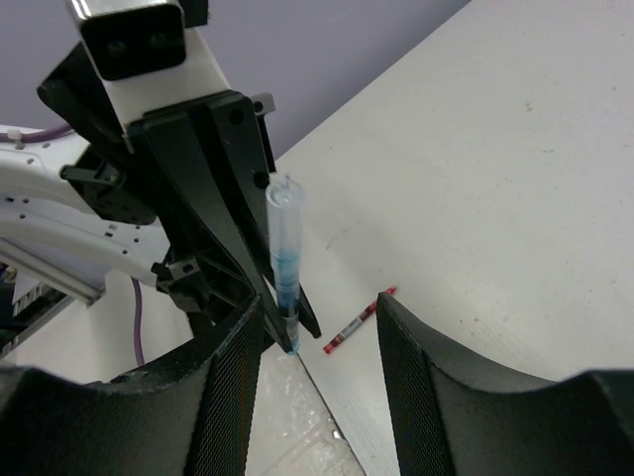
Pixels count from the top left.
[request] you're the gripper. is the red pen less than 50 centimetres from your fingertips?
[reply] yep
